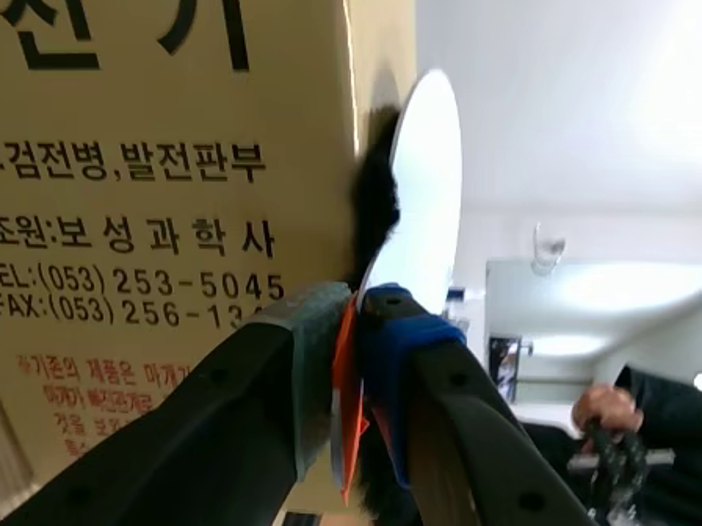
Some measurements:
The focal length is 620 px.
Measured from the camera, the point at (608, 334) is 2.88 m away.
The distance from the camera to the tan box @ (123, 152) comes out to 0.13 m.
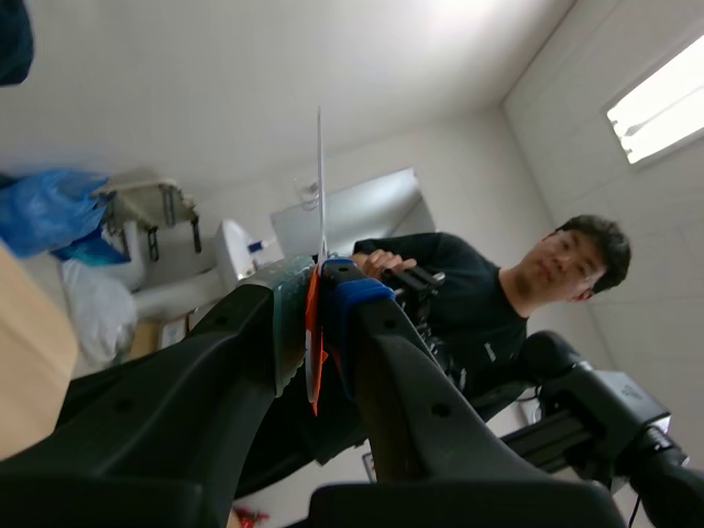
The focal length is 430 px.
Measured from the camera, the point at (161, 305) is 2.18 m away.
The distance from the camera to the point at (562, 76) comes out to 1.99 m.
